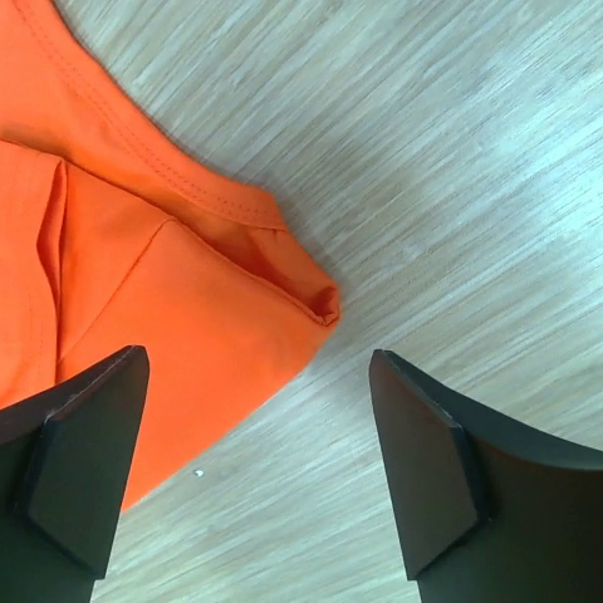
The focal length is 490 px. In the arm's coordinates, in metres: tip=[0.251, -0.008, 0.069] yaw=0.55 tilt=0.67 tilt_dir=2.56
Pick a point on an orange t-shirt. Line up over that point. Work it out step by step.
Orange t-shirt: at (43, 235)
Spot straight below the gripper: (298, 313)
Offset right in the image ~ -0.117 m
Offset up in the image ~ 0.026 m
Image right, in the arm's axes = (cos(yaw), sin(yaw)) = (cos(0.55), sin(0.55)) = (0.853, 0.523)
Image up, in the arm's axes = (-sin(yaw), cos(yaw)) = (-0.523, 0.853)
Move = offset right * image right + offset up * image up = -0.117 * (0.853, 0.523) + 0.026 * (-0.523, 0.853) = (-0.113, -0.039) m
New position = tip + move = (0.251, -0.008) + (-0.113, -0.039) = (0.138, -0.047) m
Distance to move = sqrt((-0.113)**2 + (-0.039)**2) = 0.120 m
Lined up already (within 0.02 m)? 0.120 >= 0.02, so no
